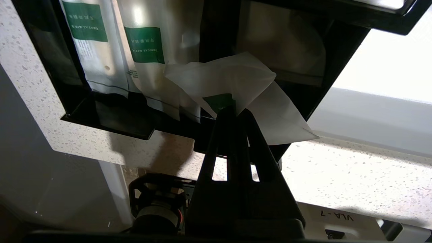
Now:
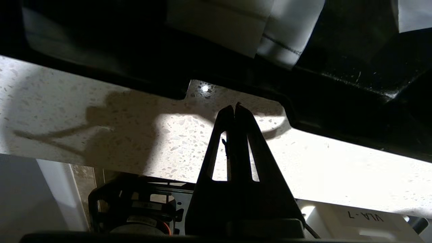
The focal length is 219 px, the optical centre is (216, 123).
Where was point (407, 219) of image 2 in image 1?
[380, 222]
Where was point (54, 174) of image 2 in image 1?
[110, 172]
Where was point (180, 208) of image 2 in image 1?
[188, 198]
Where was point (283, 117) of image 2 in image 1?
hidden
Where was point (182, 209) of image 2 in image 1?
[190, 199]
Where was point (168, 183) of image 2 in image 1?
[180, 180]
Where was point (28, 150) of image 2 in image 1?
[95, 156]
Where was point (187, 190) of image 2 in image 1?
[192, 185]
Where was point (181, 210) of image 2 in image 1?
[190, 200]
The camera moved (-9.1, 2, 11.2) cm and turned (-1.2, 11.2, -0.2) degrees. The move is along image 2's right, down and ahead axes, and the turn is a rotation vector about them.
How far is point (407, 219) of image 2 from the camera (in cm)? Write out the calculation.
In image 1: (380, 222)
Lens distortion: small
With the camera's turn undone = (380, 222) rotated by (1.2, -11.2, 0.2) degrees = (320, 206)
Parallax in x = 320 - 407 = -87 px
Pixels from centre = 320 - 216 = 104 px
Depth = (focal length * move right - pixels from centre * move ahead) / parallax = (219 * (-9.1) - 104 * 11.2) / (-87) = (-1992.9 - 1164.8) / (-87) = -3157.7 / (-87) = 36.3 cm
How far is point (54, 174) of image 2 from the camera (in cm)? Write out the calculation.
In image 1: (110, 172)
Lens distortion: small
With the camera's turn undone = (110, 172) rotated by (1.2, -11.2, 0.2) degrees = (51, 173)
Parallax in x = 51 - 54 = -3 px, too small to triangulate
Depth ≈ 60.1 cm
